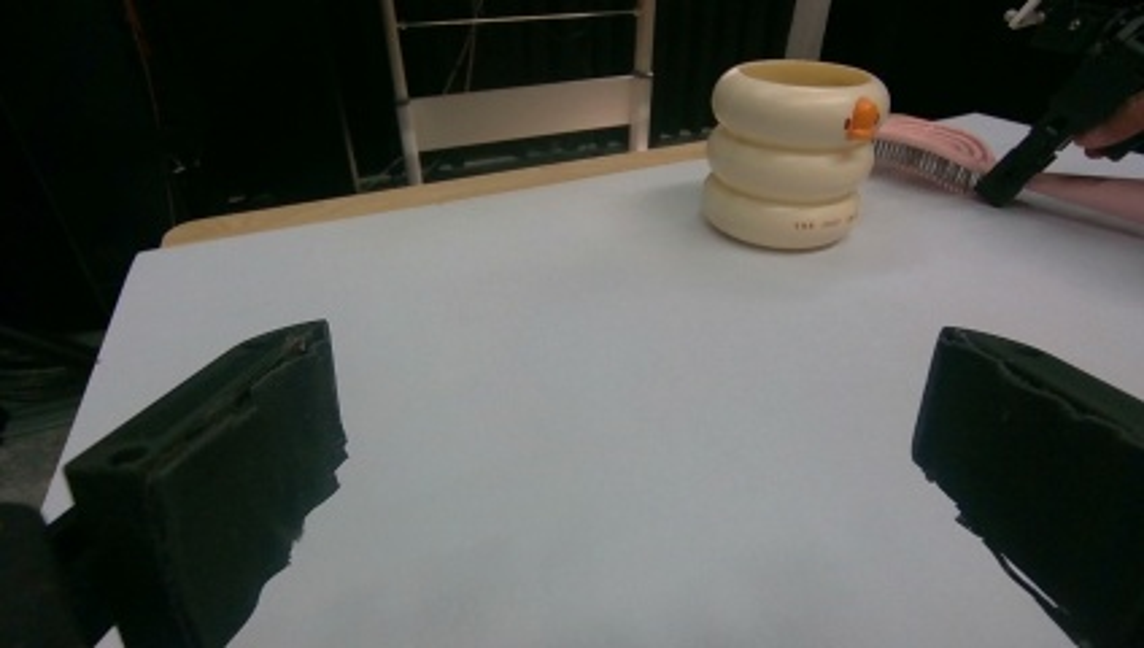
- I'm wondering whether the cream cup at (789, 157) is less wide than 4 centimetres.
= no
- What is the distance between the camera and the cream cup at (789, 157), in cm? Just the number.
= 34.0
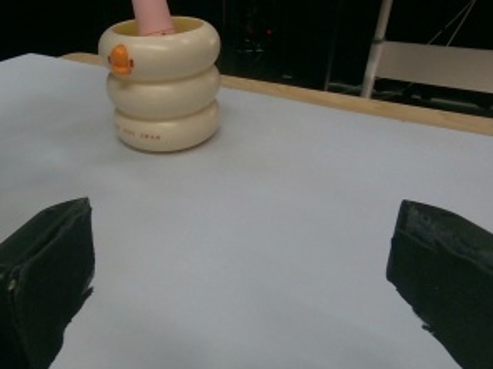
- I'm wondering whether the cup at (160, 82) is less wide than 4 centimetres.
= no
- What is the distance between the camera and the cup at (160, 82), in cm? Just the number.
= 28.7
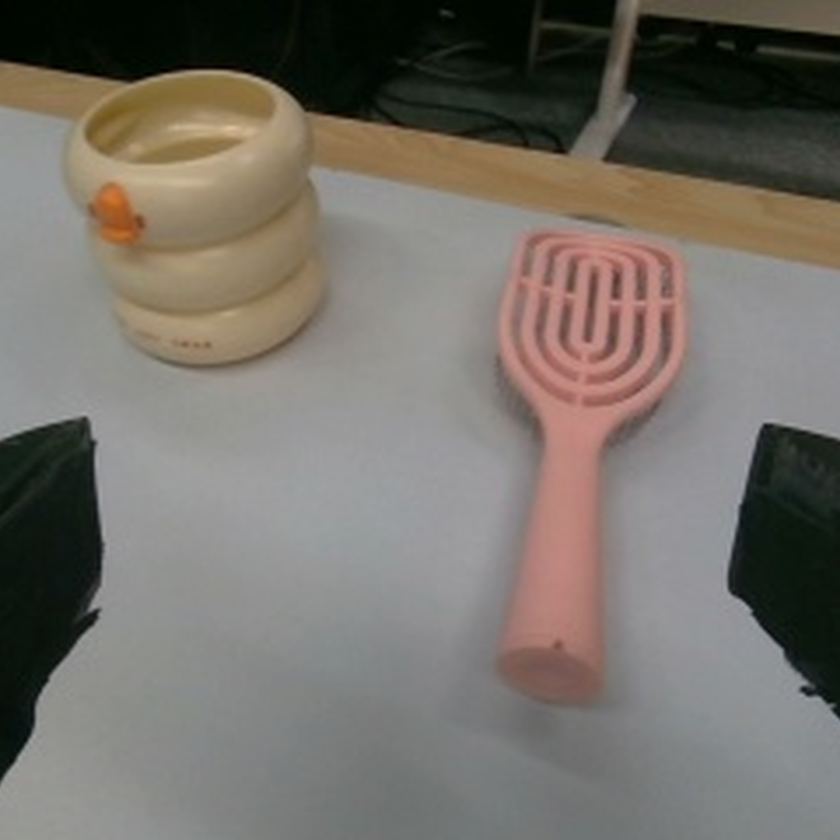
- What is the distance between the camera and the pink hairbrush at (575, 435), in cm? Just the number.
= 27.7
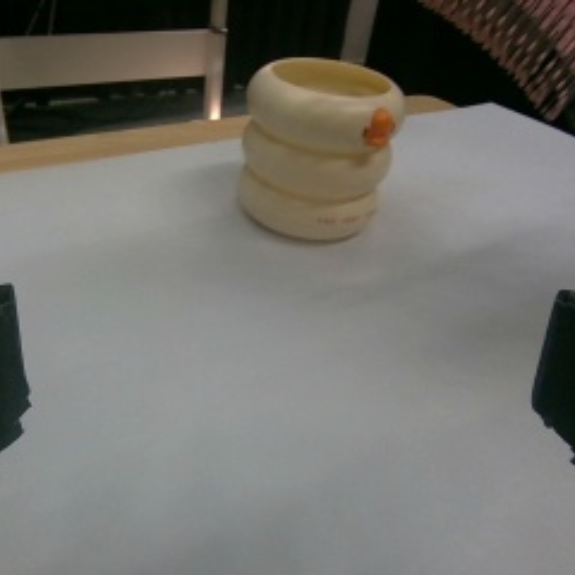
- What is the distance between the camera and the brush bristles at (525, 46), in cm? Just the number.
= 20.2
